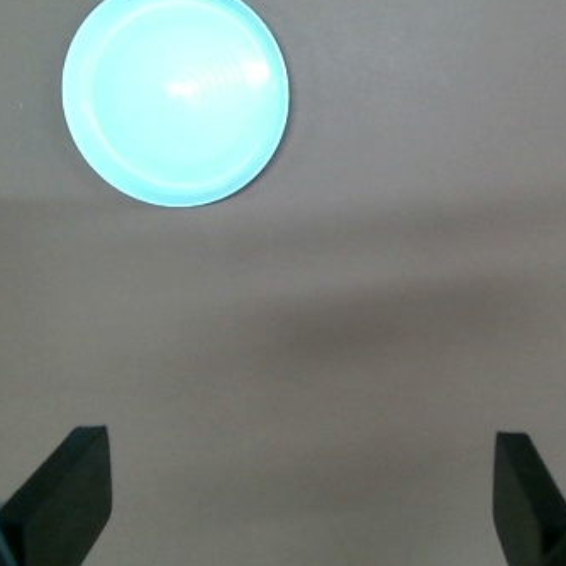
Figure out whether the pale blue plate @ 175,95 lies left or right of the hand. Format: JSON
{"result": "left"}

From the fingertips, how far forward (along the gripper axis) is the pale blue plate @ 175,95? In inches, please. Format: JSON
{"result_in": 15.7}

